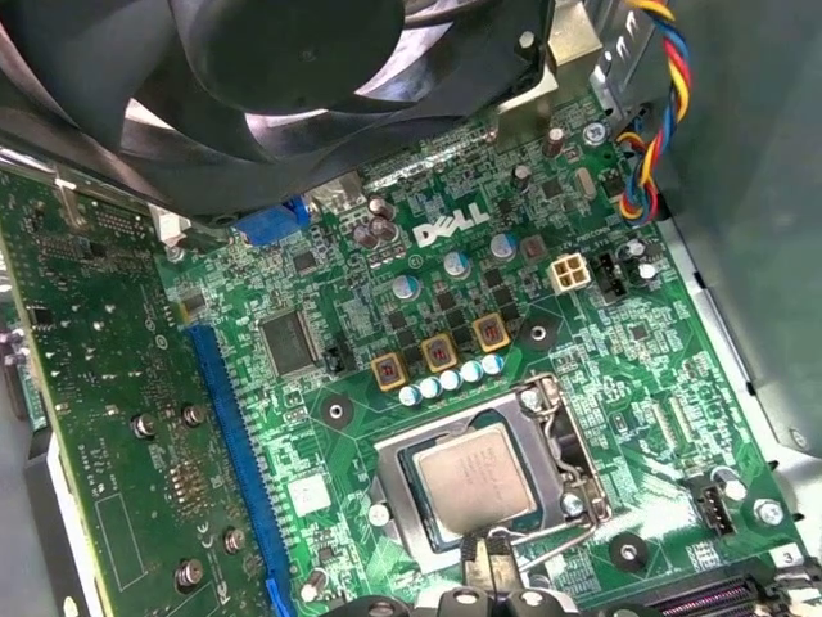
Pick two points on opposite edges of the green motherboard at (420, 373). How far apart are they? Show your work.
True span ≈ 18.7 cm
Endpoints: (51, 422), (707, 335)
Span in pixels = √((707 - 51)² + (422 - 335)²) = 662 px
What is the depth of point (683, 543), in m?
0.16
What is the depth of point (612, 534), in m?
0.17
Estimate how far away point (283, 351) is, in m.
0.18
